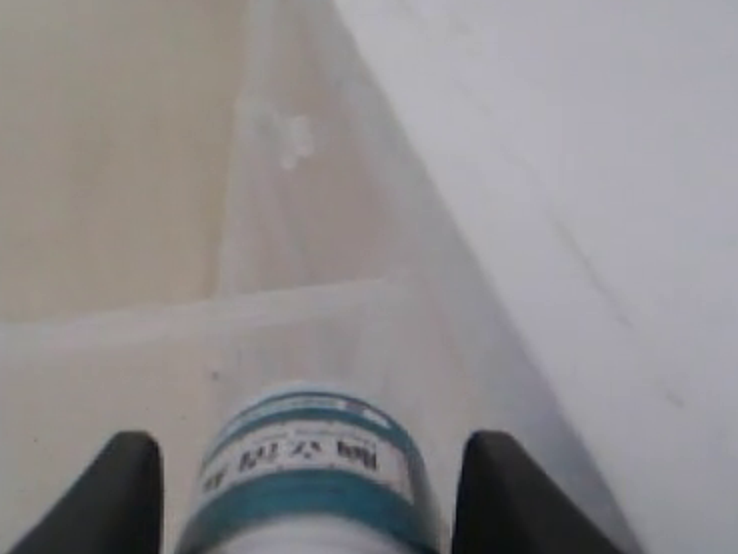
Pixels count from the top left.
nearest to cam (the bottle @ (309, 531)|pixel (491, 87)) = the bottle @ (309, 531)
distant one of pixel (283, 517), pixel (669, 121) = pixel (669, 121)
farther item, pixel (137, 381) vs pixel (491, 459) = pixel (137, 381)
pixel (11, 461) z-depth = 41 centimetres
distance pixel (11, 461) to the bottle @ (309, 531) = 35 centimetres
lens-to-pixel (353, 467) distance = 11 centimetres
